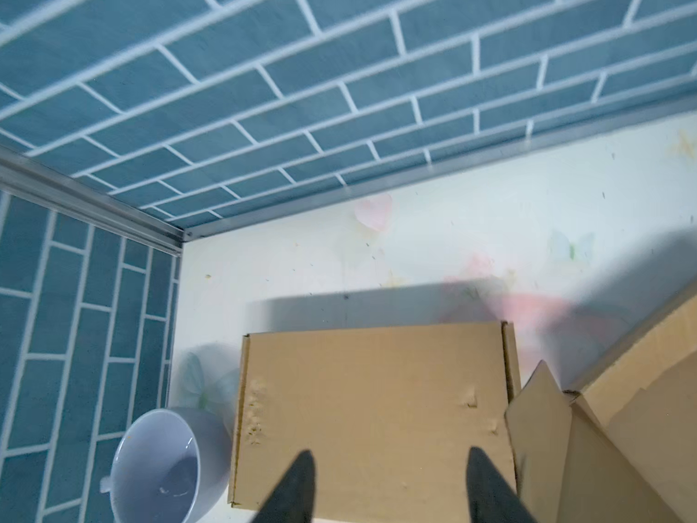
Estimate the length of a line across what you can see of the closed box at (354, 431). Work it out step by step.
True size ≈ 26.9 cm
Opposite edges: (234, 435), (506, 426)
Apparent size = √((506 − 234)² + (435 − 426)²) = 272 px
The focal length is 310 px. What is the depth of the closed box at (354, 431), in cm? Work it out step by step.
Distance from the camera = focal length × true size / apparent size = 310 × 26.9 / 272 = 30.7 cm
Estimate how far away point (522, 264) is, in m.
0.335
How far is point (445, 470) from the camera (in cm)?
26.3
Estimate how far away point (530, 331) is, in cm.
31.7
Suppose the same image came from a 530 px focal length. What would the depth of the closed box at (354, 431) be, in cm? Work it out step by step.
Distance from the camera = focal length × true size / apparent size = 530 × 26.9 / 272 = 52.4 cm
